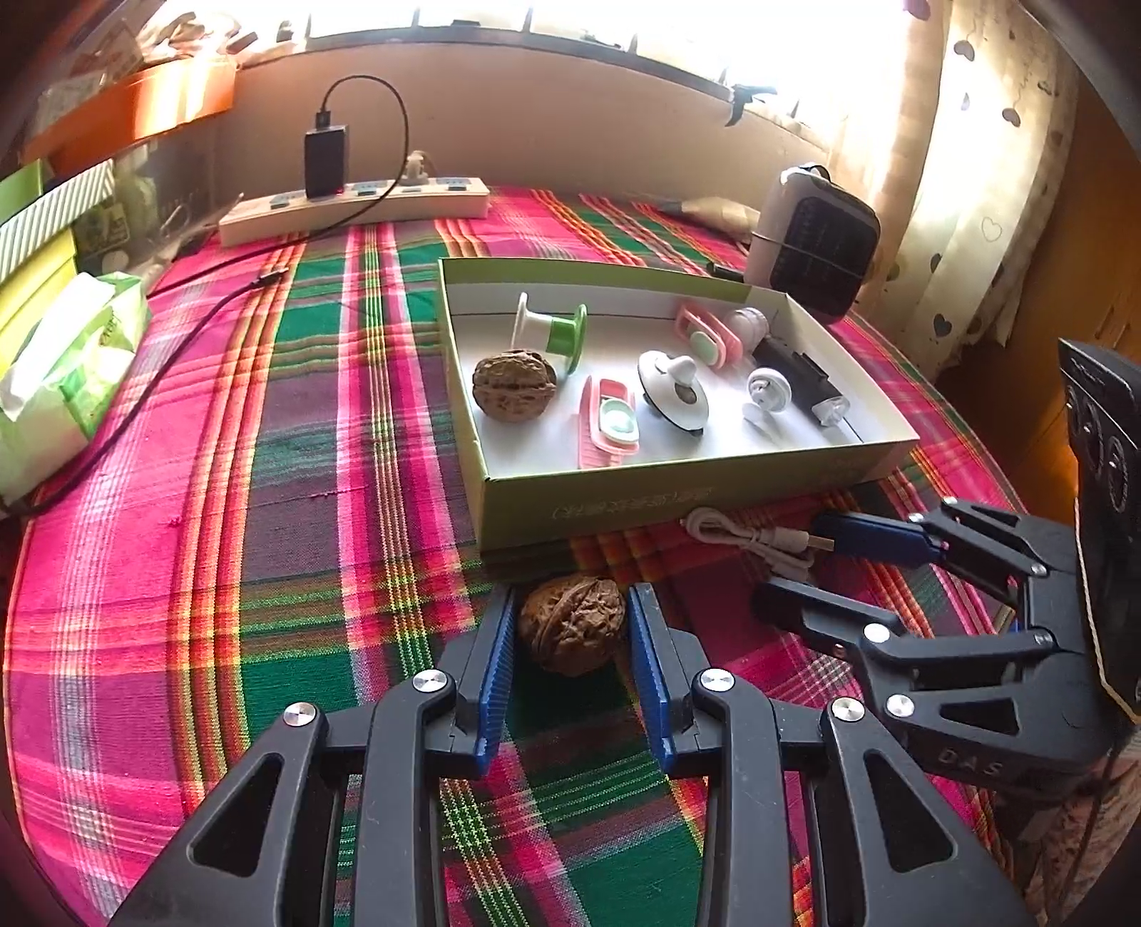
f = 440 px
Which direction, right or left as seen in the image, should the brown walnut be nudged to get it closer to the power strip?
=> Left
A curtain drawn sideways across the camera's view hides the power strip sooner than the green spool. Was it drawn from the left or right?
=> Left
